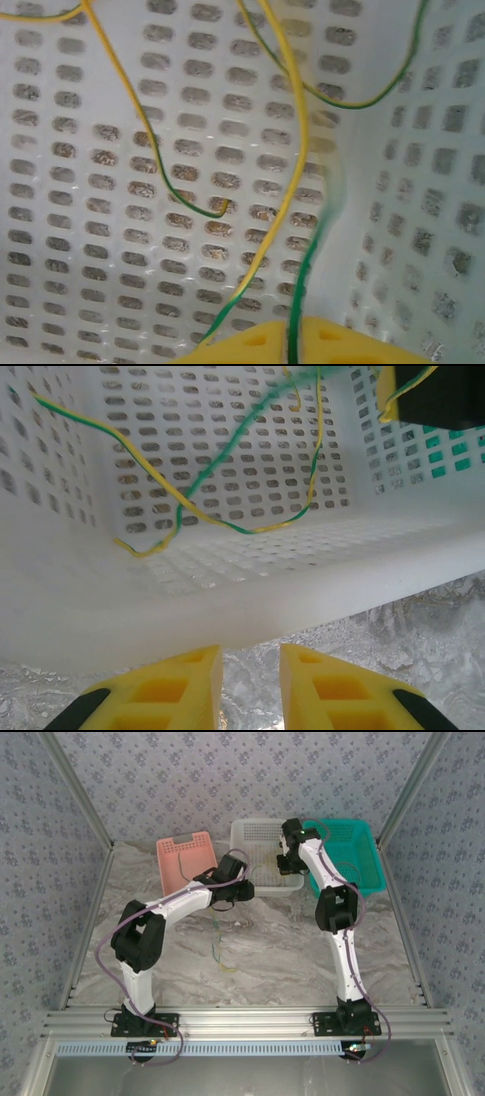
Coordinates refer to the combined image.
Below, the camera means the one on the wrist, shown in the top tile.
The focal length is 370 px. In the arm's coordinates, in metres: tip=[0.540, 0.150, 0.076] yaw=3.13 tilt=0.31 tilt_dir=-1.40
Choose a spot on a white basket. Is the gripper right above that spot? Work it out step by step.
White basket: at (475, 187)
Spot straight below the gripper: (298, 273)
Gap right in the picture ~ 0.041 m
Gap up in the picture ~ 0.038 m
Picture right, in the arm's axes = (cos(yaw), sin(yaw)) = (cos(3.13), sin(3.13)) = (-1.000, 0.012)
Picture up, in the arm's axes = (-sin(yaw), cos(yaw)) = (-0.012, -1.000)
Move = gap right * picture right + gap up * picture up = 0.041 * (-1.000, 0.012) + 0.038 * (-0.012, -1.000) = (-0.041, -0.038) m
Goal = tip + move = (0.540, 0.150) + (-0.041, -0.038) = (0.499, 0.112) m
Distance to move = sqrt((-0.041)**2 + (-0.038)**2) = 0.056 m
Lined up (within 0.02 m)? 0.056 >= 0.02, so no
